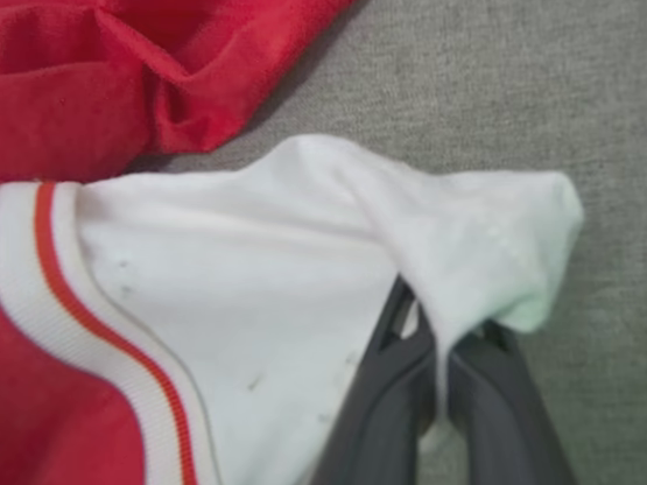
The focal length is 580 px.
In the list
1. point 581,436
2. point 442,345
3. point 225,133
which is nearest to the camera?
point 442,345

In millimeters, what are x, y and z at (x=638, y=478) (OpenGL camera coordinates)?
(70, -53, -116)

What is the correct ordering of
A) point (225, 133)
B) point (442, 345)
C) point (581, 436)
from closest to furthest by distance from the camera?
point (442, 345) → point (581, 436) → point (225, 133)

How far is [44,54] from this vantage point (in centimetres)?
16.6

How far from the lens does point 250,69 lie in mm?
161

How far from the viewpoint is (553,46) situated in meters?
0.143

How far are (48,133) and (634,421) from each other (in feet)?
0.528

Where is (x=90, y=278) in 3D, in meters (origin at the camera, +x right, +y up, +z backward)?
(-0.048, -0.007, -0.129)

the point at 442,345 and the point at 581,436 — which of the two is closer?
the point at 442,345

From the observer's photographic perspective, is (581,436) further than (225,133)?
No

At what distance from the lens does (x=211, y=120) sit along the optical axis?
17.0cm

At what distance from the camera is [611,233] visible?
0.128 m

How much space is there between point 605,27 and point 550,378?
0.306ft

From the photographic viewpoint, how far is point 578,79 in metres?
0.138

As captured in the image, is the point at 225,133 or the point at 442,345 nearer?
the point at 442,345

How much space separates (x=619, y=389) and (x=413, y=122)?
0.086 metres

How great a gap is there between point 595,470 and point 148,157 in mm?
150

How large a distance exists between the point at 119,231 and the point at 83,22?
0.073m

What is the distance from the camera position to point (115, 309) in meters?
0.129

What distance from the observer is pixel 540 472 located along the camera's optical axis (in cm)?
5.9

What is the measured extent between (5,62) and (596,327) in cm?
16.3

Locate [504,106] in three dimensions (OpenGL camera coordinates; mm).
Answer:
(48, 36, -144)

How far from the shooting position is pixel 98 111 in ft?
0.538
